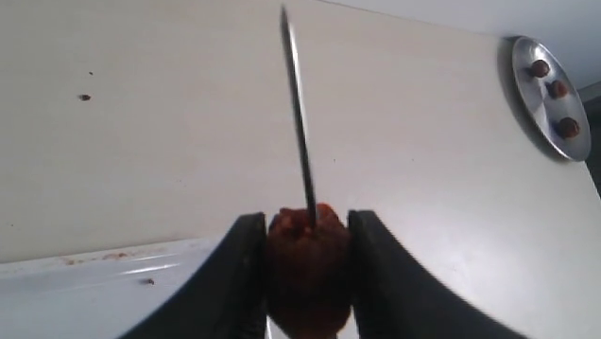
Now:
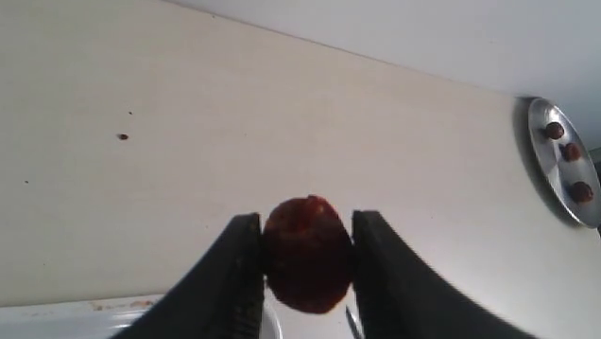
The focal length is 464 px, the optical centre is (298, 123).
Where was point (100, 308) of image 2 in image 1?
[72, 262]
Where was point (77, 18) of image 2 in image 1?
out of view
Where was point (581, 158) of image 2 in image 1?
[568, 94]
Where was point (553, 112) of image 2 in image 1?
[538, 50]
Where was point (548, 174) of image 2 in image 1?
[534, 113]
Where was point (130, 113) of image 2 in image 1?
[91, 73]
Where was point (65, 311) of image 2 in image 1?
[37, 267]
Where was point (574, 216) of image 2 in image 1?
[561, 152]
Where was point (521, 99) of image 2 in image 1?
[504, 39]
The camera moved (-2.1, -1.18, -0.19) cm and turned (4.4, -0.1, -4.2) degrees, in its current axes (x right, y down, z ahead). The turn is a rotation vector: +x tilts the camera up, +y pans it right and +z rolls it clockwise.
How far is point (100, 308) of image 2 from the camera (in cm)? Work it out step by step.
In image 1: (72, 262)
Lens distortion: small
Without the rotation = (72, 262) rotated by (-4.4, 0.1, 4.2) degrees = (56, 284)
Shift in x = 56 − 100 = -44 px
Pixels from centre = 56 − 298 = -242 px
Depth = (focal length × move right − pixels from centre × move ahead) / shift = (464 × (-2.1) − (-242) × (-0.19)) / (-44) = (-974.4 − 45.98) / (-44) = -1020.38 / (-44) = 23.2 cm
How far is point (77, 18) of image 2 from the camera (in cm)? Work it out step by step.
In image 1: out of view, so can't triangulate
Depth by eye ≈ 30.5 cm
